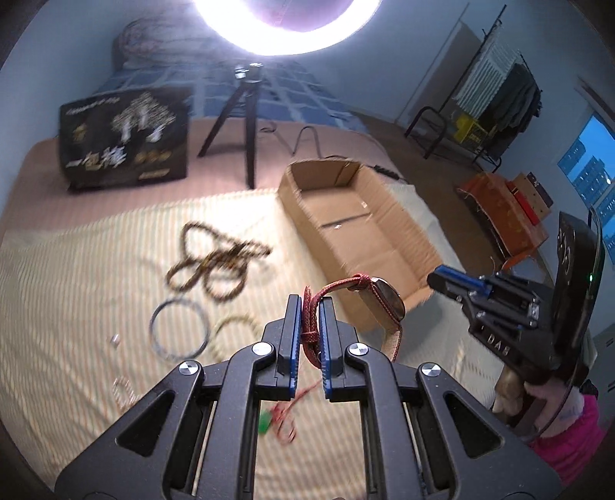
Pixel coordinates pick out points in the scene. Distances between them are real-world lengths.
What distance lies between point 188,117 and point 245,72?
106mm

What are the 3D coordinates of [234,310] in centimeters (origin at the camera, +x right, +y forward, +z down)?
(-8.4, 25.5, 7.7)

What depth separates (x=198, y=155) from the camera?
1.268ft

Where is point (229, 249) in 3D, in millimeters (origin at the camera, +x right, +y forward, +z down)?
(-102, 298, 8)

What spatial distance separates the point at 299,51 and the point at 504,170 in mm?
3159

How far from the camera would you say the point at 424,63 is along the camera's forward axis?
4.606 feet

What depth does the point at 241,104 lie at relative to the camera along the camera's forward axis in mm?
577

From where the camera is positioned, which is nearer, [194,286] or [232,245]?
[194,286]

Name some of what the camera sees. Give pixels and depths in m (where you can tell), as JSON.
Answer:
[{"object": "bed", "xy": [115, 200], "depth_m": 0.272}, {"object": "box", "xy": [369, 239], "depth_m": 0.390}, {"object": "window", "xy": [592, 169]}, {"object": "clothes rack", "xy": [507, 96]}, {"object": "watch", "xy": [381, 304], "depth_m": 0.128}, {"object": "brown floor", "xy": [423, 154], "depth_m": 1.718}]

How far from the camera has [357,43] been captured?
1.218 metres

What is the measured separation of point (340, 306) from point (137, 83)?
0.940 m

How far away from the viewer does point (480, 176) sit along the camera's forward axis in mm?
1307

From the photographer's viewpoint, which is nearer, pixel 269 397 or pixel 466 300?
pixel 269 397

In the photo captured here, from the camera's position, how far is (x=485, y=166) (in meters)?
2.440

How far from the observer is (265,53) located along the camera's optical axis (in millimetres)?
239

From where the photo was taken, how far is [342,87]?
154.6cm

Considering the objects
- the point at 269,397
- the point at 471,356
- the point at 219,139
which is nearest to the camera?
the point at 269,397

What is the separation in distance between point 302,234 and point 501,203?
159.8cm
